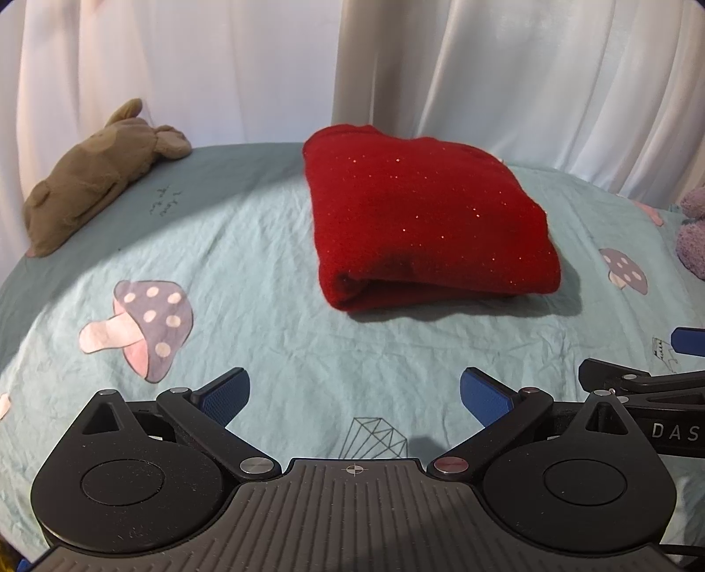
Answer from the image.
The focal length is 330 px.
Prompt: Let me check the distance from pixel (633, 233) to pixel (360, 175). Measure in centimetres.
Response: 51.4cm

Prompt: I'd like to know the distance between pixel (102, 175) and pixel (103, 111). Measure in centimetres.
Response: 25.9cm

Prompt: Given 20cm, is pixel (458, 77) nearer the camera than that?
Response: no

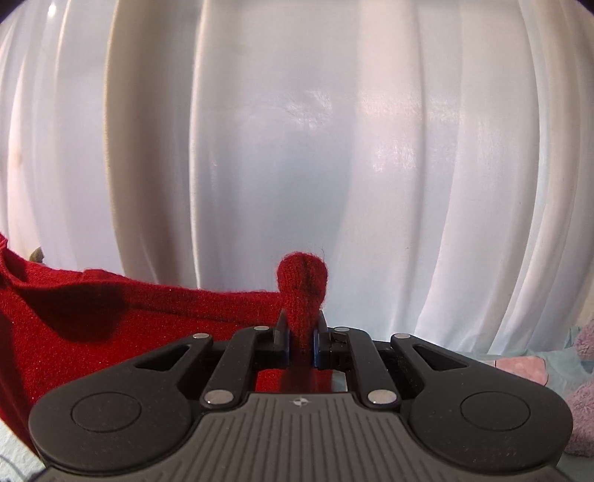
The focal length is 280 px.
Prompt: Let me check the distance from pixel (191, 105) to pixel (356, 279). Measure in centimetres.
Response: 32.3cm

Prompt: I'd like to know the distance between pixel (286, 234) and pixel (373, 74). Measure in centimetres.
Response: 23.3cm

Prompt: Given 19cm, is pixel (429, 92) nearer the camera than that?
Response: no

